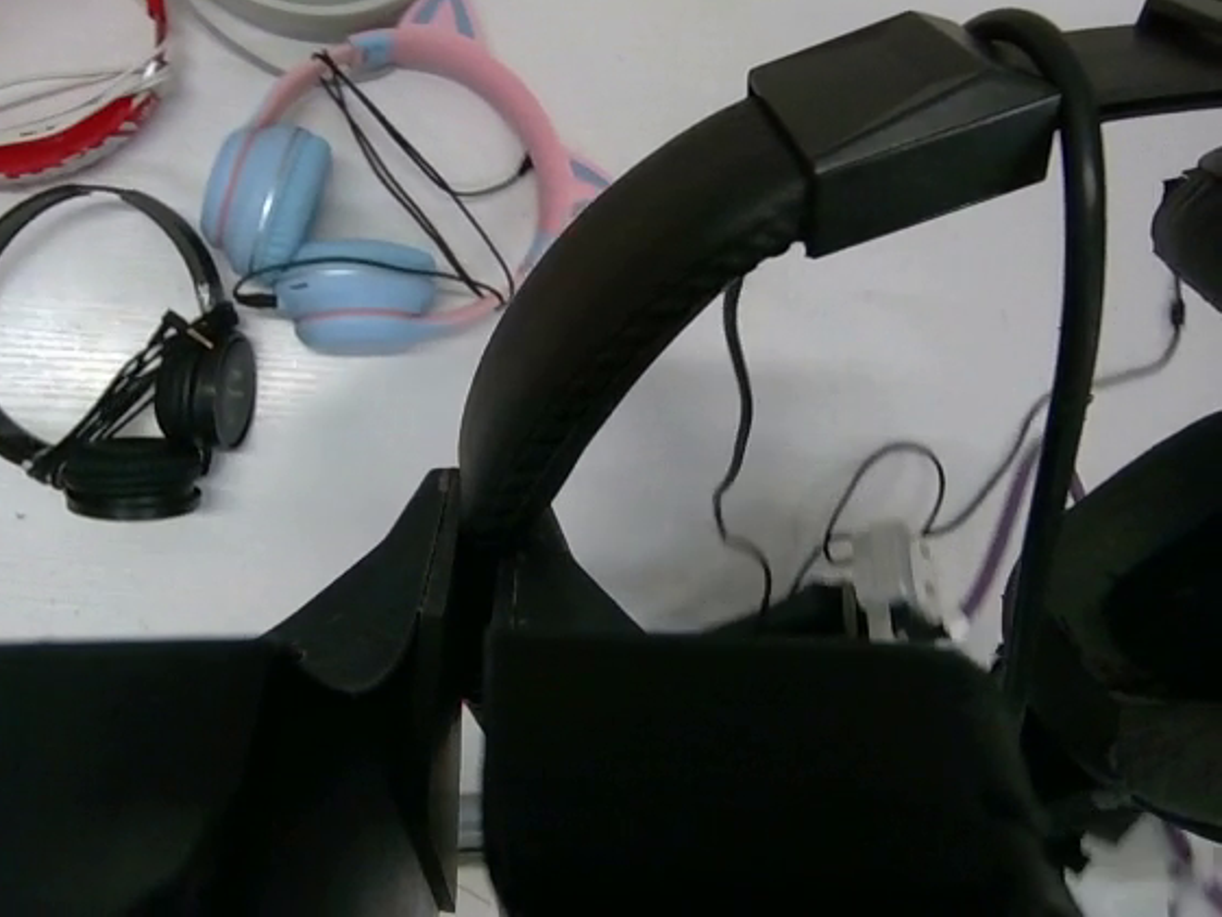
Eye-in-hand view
**Question:** If the photo were flipped horizontally, which side would the headphones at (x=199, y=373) be on, left or right?
**Answer:** Right.

**Question:** Which would need a smaller patch of clear table to be put down, the padded ear cup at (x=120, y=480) or the headphones?
**Answer:** The padded ear cup.

**Question:** On a crowded shelf, which would be easier to squeeze into a gap, the headphones or the padded ear cup?
**Answer:** The padded ear cup.

